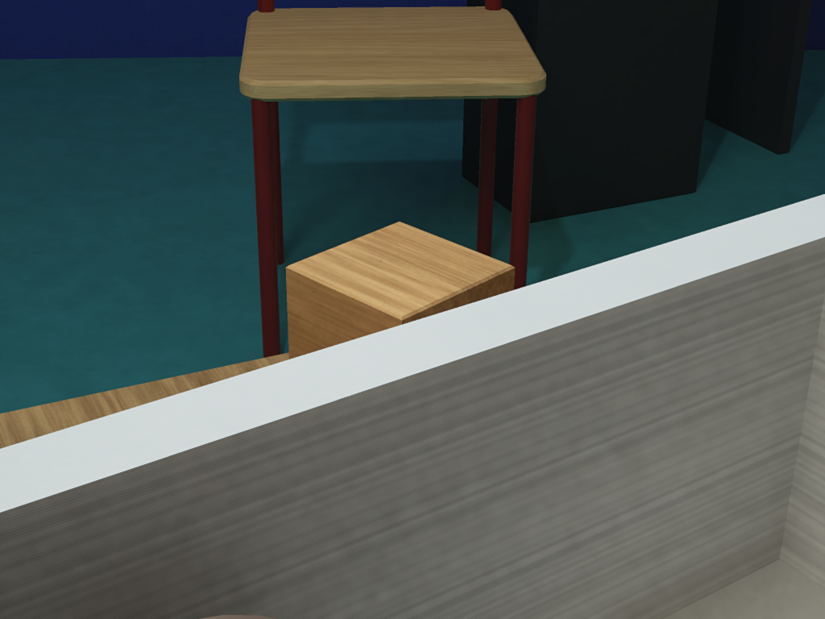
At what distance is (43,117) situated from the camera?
3.08m

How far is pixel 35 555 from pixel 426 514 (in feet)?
0.20

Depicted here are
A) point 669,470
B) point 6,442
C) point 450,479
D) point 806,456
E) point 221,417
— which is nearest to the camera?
point 221,417

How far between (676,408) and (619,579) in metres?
0.03

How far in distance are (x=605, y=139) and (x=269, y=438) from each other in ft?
7.92

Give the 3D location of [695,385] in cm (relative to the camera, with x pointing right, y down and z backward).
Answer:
(4.9, 1.3, -22.5)

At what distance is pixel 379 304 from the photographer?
0.940 ft

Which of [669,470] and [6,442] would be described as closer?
[669,470]

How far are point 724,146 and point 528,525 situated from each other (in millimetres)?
2849

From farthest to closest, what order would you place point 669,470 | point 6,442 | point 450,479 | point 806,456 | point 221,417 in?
point 6,442 > point 806,456 > point 669,470 > point 450,479 > point 221,417

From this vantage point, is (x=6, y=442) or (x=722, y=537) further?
(x=6, y=442)

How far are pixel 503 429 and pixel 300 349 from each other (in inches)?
4.64

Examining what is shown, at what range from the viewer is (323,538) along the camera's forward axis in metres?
0.19

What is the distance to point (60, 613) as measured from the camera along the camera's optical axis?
0.542ft

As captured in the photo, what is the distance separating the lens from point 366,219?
8.363 feet

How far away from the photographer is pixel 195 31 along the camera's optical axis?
3511mm

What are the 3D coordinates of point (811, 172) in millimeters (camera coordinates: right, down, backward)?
(860, -294, -2802)

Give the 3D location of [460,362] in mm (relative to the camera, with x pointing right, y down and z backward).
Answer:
(7, 8, -189)

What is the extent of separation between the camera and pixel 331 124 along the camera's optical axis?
3.05 metres

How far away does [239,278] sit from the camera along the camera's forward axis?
7.567 feet

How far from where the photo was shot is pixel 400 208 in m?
2.60

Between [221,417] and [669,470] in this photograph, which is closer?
[221,417]
